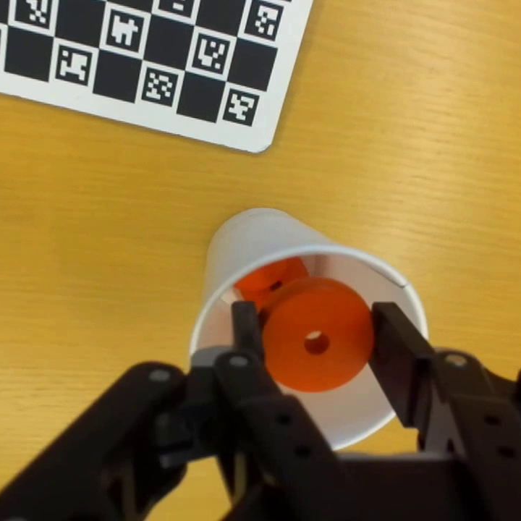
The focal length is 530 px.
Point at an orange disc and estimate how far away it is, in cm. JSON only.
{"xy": [319, 372], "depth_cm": 16.7}
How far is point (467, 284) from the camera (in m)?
0.315
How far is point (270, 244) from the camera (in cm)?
19.3
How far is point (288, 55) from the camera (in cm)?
25.0
